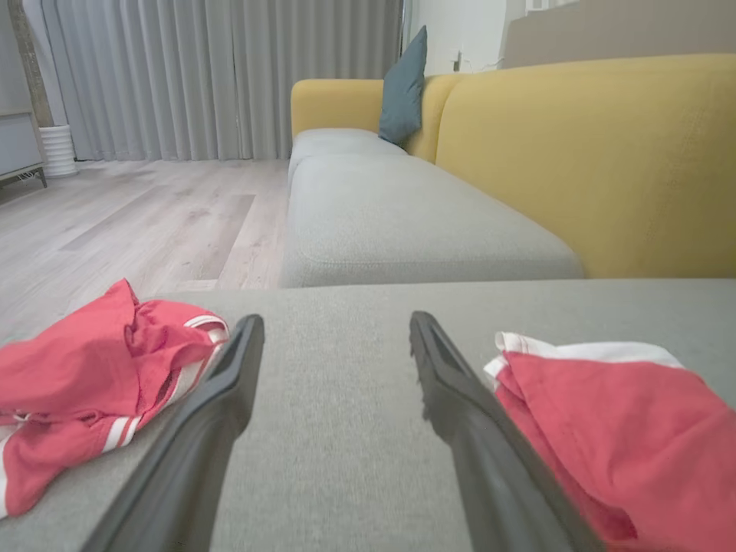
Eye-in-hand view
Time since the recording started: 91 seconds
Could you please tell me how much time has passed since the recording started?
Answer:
91 seconds have passed since the recording started.
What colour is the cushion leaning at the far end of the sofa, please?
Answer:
Dark teal blue
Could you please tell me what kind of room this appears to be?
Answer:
It appears to be a living room with a long sofa and a wood-look floor.
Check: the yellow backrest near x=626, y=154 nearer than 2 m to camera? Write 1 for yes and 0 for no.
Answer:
1
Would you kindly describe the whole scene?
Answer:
Two gripper fingers reach over a grey upholstered surface, with a crumpled red and white garment on the left and a red and white folded cloth on the right. Beyond them, a sofa with grey seats and a yellow backrest stretches towards long grey curtains. A wood-look floor and a white ribbed pot can be seen on the left.
